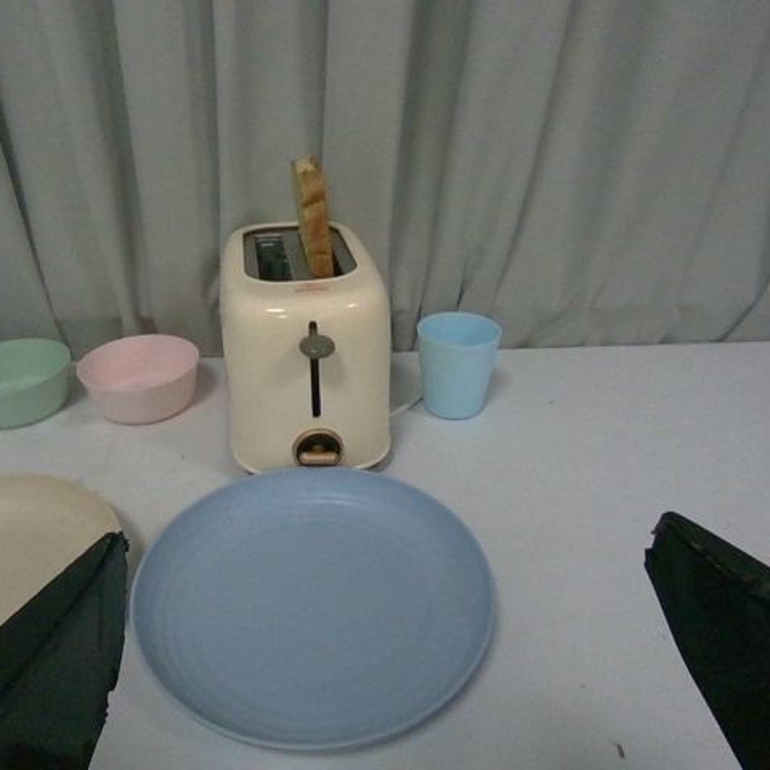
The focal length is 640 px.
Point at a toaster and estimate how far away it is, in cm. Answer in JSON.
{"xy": [307, 340], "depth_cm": 44.1}
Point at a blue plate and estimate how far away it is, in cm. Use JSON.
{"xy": [315, 605], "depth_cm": 41.2}
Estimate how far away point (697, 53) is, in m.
0.55
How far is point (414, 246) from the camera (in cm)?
65.1
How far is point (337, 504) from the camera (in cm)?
48.5
